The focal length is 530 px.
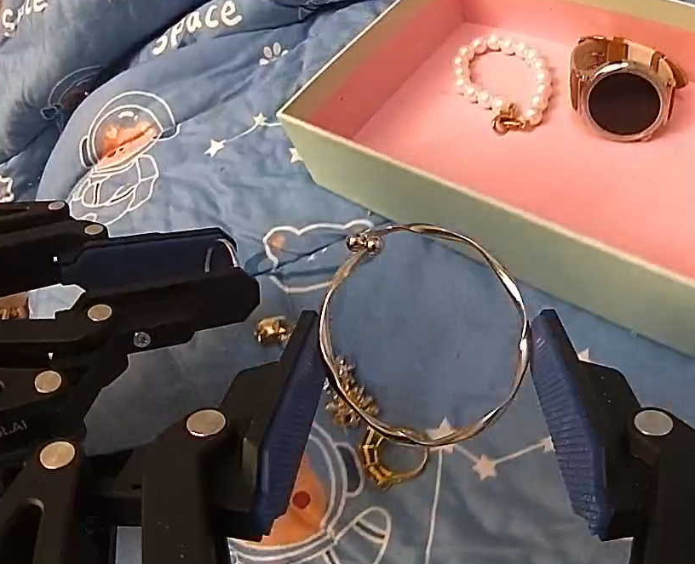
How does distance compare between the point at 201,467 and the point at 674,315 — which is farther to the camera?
the point at 674,315

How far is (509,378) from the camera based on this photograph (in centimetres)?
18.6

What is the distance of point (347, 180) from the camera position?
23.2cm

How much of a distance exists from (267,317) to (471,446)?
10.4 centimetres

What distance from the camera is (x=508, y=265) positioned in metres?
0.196

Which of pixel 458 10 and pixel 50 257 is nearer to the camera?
pixel 50 257

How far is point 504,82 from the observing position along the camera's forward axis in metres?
0.256

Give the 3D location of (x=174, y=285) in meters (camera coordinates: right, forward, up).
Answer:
(-0.049, 0.142, -0.002)

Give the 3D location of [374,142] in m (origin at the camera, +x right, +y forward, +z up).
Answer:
(0.013, 0.264, 0.072)

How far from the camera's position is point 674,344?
0.162m

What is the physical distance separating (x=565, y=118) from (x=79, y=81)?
0.340 meters

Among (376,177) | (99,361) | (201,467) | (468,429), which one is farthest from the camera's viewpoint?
(376,177)

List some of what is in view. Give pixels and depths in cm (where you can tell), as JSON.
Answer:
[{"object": "thin bangle", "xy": [428, 332]}, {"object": "box", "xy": [514, 251], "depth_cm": 18.3}]

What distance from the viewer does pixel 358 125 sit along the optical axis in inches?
10.55

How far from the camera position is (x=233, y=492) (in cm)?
7.7

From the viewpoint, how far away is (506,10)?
26.3 centimetres

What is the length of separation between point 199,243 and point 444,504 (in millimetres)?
122

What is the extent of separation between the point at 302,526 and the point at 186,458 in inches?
4.74
